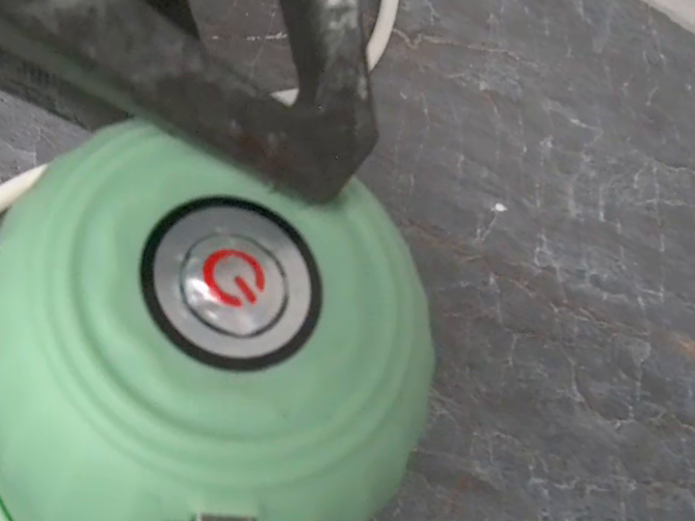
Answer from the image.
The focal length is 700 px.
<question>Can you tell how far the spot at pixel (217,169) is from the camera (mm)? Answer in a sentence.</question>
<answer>The distance from the camera to the spot at pixel (217,169) is 112 millimeters.</answer>
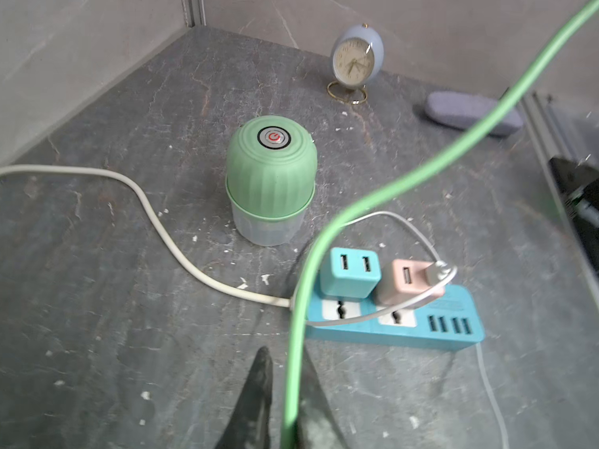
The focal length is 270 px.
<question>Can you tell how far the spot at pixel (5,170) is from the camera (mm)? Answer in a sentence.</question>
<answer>The distance from the camera to the spot at pixel (5,170) is 291 millimeters.</answer>
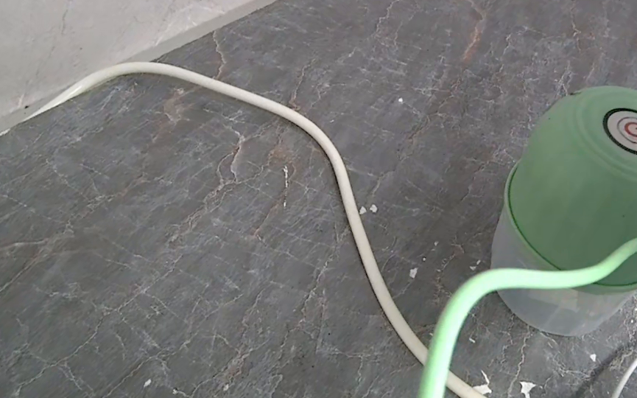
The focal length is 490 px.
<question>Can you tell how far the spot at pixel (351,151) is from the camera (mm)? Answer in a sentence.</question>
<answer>The distance from the camera to the spot at pixel (351,151) is 356 millimeters.</answer>
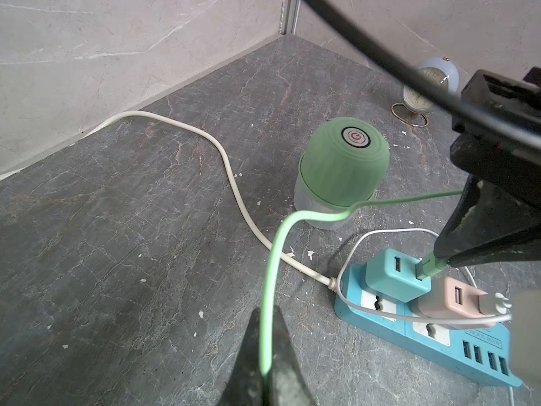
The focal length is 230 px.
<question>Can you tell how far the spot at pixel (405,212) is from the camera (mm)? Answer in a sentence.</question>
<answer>The distance from the camera to the spot at pixel (405,212) is 326 millimeters.</answer>
